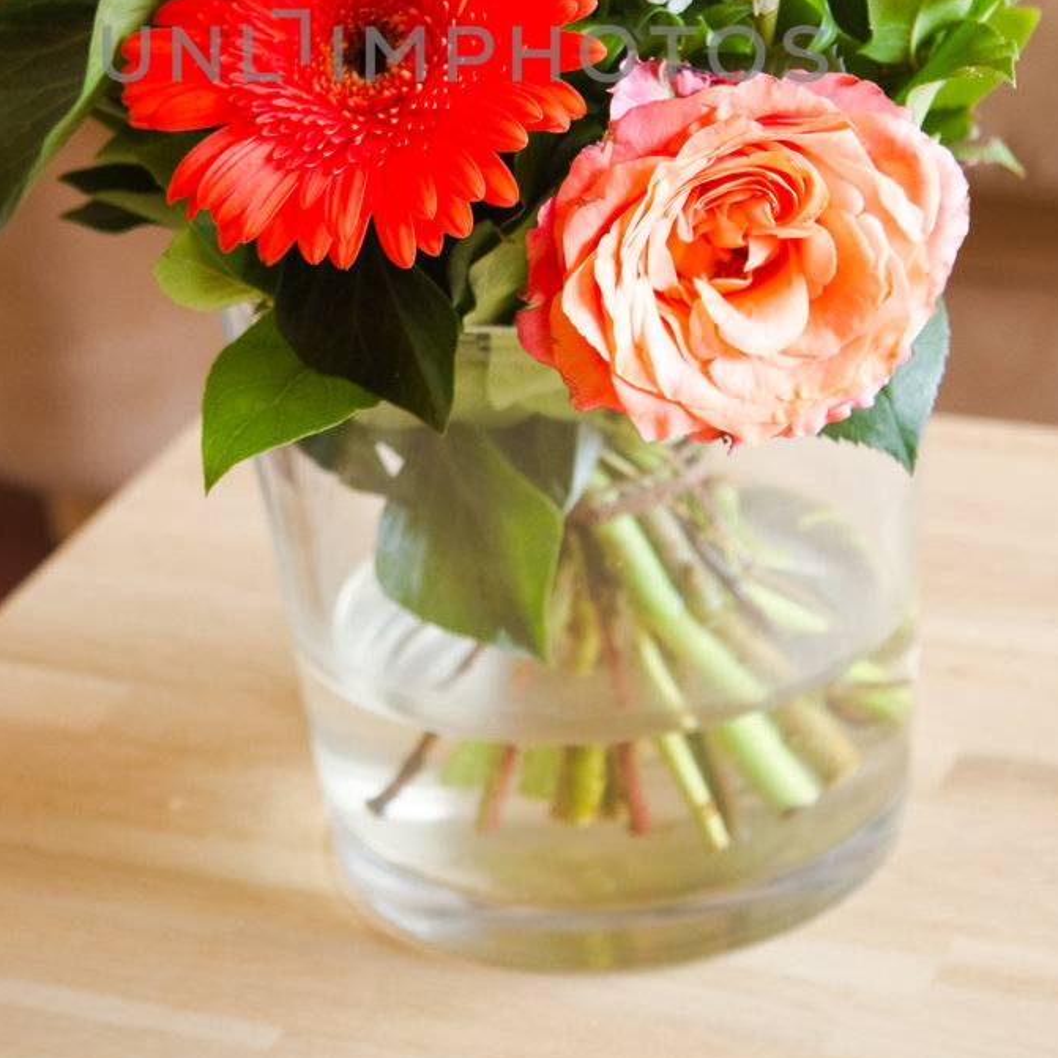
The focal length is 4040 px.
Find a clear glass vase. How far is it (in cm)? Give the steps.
Pixel: (629, 697)
Opposite edges: (297, 637), (907, 722)
Apparent size = √((907 − 297)² + (722 − 637)²) = 616 px
Real size ≈ 17.1 cm
Depth = focal length × real size ÷ apparent size = 4040 × 17.1 ÷ 616 = 112.1 cm
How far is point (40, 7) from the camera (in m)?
1.050
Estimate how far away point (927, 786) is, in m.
1.191
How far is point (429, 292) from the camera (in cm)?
99.9
